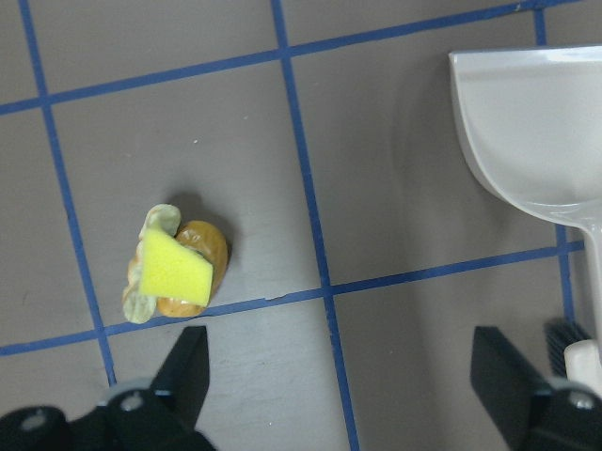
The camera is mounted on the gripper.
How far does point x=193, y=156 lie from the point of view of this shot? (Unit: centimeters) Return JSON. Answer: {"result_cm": 43.1}
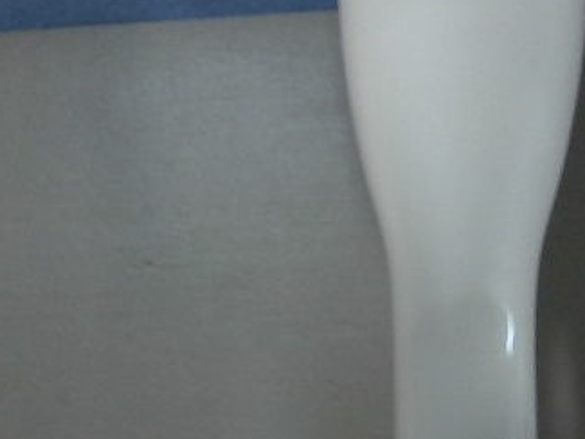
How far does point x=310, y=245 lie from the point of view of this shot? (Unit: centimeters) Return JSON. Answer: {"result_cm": 20.6}
